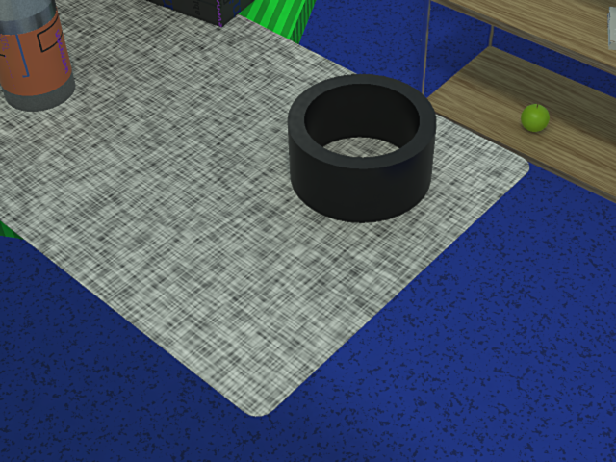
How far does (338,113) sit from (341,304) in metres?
0.155

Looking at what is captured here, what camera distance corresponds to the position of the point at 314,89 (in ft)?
2.103

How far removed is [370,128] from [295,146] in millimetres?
86

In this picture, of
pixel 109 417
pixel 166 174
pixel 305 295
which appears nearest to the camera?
pixel 305 295

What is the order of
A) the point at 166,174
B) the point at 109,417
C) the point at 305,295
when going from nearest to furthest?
the point at 305,295 → the point at 166,174 → the point at 109,417

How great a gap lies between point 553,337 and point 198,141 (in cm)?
119.8

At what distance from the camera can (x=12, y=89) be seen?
2.284 feet

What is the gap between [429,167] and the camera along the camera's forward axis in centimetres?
62.3

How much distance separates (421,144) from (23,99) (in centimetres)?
30.4

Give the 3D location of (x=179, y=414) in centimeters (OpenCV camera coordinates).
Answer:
(-22.2, 31.6, 162.7)

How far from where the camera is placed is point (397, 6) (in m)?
2.496

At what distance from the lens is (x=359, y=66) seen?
7.588ft

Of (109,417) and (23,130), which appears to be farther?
(109,417)

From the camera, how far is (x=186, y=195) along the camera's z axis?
641mm

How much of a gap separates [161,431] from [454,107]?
102.8cm

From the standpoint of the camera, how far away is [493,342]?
1.719m

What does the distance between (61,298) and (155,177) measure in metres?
1.229

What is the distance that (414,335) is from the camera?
173.4cm

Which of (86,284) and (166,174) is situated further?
(166,174)

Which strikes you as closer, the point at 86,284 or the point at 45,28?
the point at 86,284

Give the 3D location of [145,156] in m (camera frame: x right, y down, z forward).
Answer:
(-0.115, -0.053, 0.670)

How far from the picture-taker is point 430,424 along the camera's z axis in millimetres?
1601

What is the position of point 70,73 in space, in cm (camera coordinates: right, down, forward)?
(-18.0, -11.9, 71.5)
